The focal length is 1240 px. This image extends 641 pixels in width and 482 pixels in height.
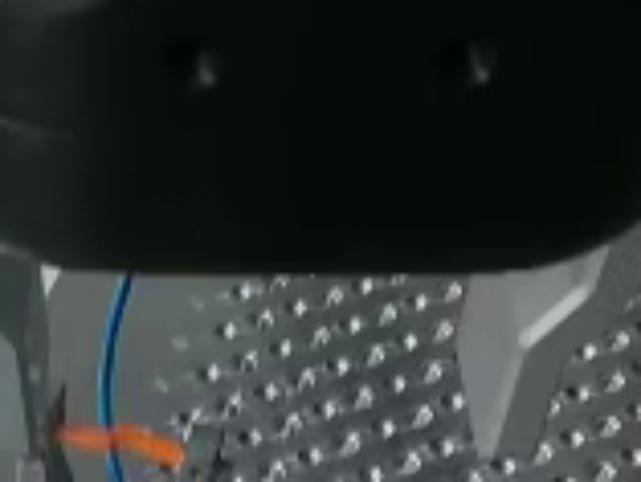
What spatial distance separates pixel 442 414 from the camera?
0.41 metres

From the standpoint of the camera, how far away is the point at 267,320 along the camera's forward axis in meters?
0.43

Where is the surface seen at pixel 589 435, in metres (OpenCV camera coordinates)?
(0.089, 0.065, 0.420)

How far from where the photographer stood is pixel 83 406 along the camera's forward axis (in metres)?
0.39

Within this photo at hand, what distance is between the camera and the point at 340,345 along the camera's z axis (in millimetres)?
428

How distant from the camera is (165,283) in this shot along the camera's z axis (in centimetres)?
43.4

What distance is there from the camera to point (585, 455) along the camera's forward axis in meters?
0.41

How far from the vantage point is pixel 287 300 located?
438 mm

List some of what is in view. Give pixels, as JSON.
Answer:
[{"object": "orange clip", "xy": [149, 447]}]

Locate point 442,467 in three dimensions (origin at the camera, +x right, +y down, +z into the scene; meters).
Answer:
(0.039, 0.072, 0.399)

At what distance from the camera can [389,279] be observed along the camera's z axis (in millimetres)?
455

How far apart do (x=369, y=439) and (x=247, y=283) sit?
0.246 ft

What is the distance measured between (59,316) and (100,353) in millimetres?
21

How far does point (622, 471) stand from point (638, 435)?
0.058ft
